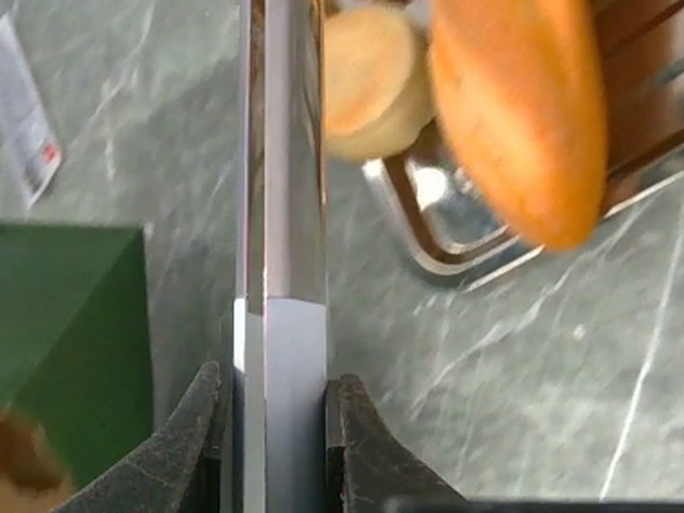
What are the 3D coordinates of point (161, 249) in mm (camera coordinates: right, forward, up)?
(-137, 587, 5)

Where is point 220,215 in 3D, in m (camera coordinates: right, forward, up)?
(-0.084, 0.538, 0.028)

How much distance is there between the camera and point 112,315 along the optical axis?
0.43m

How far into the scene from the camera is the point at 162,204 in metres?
0.58

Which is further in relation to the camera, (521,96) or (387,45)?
(387,45)

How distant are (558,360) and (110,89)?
0.42m

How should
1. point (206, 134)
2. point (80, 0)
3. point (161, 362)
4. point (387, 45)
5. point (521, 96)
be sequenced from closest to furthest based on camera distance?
point (521, 96) < point (387, 45) < point (206, 134) < point (161, 362) < point (80, 0)

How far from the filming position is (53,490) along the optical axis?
0.35 metres

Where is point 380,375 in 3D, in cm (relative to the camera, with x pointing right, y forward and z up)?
(2.2, 44.8, -6.8)

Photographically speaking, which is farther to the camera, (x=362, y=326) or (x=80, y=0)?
(x=80, y=0)

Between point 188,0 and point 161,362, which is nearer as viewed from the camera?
point 188,0

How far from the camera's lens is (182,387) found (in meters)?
0.58

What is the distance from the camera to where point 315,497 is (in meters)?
0.11

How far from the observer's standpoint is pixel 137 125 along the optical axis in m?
0.60

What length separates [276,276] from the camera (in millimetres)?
122

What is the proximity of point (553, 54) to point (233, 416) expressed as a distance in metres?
0.23

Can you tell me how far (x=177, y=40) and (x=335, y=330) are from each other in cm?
24.8

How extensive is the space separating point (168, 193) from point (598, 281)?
33.5 cm

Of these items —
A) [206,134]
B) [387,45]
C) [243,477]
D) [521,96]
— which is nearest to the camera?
[243,477]

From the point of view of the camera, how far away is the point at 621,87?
1.141 ft

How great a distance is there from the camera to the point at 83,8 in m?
0.65

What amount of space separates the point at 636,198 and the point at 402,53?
12.6 cm

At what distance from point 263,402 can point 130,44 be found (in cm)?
54.3
